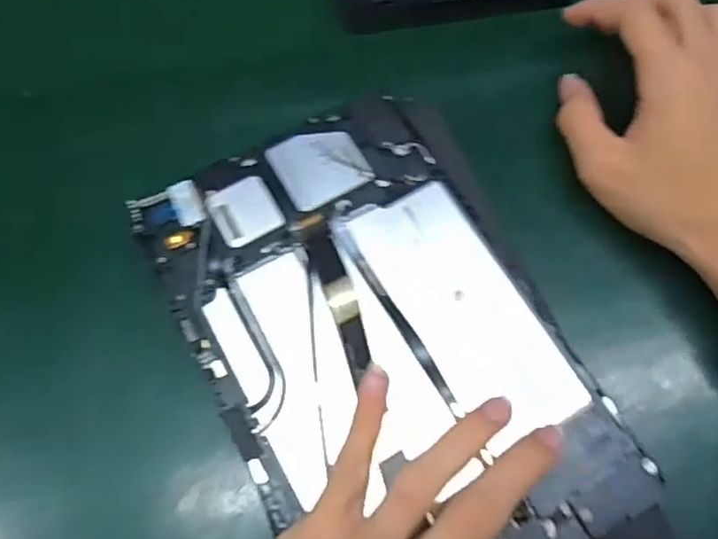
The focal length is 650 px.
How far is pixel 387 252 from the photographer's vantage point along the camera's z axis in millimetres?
319

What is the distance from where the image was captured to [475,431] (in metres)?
0.260

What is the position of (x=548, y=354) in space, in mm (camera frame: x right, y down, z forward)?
(90, 38, 303)

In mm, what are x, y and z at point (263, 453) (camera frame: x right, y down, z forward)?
(-40, 77, 289)

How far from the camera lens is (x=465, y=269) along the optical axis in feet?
1.038

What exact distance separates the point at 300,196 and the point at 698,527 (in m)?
0.246

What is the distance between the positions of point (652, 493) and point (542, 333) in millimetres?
81

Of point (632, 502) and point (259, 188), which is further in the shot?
point (259, 188)

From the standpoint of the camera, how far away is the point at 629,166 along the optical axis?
31.7cm

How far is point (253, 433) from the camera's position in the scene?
291mm

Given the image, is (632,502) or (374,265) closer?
(632,502)

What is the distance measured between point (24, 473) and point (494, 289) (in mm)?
364

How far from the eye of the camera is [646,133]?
31.2 centimetres

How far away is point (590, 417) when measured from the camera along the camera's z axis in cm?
28.6

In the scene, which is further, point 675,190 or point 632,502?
point 675,190

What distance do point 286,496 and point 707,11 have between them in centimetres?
32.3

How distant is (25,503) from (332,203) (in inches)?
12.98

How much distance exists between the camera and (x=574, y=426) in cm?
28.5

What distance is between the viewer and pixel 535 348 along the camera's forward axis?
304 millimetres

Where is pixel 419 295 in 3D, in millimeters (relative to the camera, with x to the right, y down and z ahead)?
(30, 11, 311)
